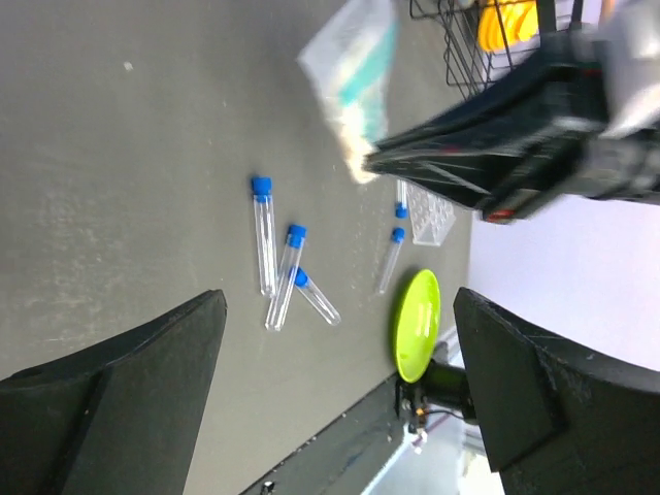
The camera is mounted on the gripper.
If you measured from the camera, would point [353, 436] or point [530, 200] be closer?
A) point [353, 436]
B) point [530, 200]
B
Judging from the image, how far is point [513, 176] from point [106, 308]?
A) 225 millimetres
B) 156 millimetres
A
Estimate the distance that separates point [530, 200] and point [277, 350].
A) 328 millimetres
B) 137 millimetres
C) 212 millimetres
D) 89 millimetres
C
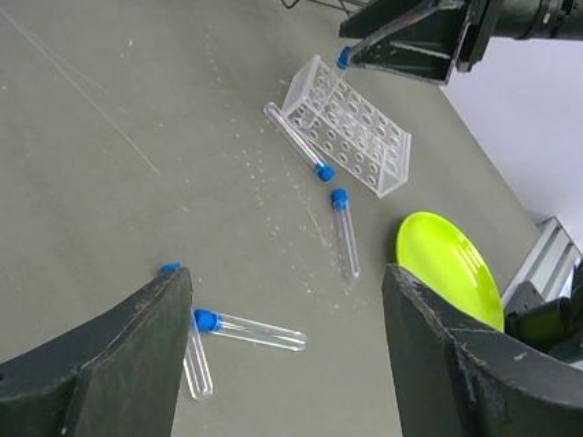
If you measured from the camera, would point [248, 10] or point [151, 55] be closer?
A) point [151, 55]
B) point [248, 10]
A
Judging from the image, how far is point [45, 155] from point [248, 10]?
A) 658 millimetres
B) 301 millimetres
C) 138 millimetres
D) 63 millimetres
B
Estimate the distance that separates point [317, 30] and point [313, 100].
A) 171 millimetres
B) 40 millimetres
C) 83 millimetres
D) 352 millimetres
A
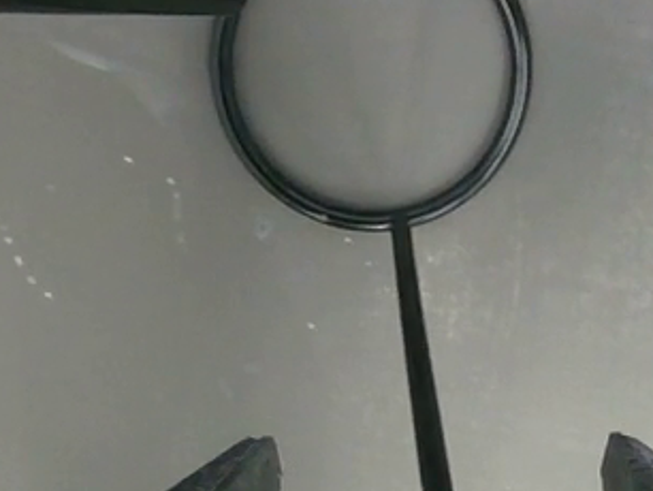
Judging from the image, how far is point [225, 133] from point [340, 193]?
A) 34 millimetres
B) 18 millimetres
A
Estimate the distance that separates point [284, 244] and point [148, 54].
A) 148 millimetres
B) 232 millimetres
C) 60 millimetres
D) 94 millimetres
C
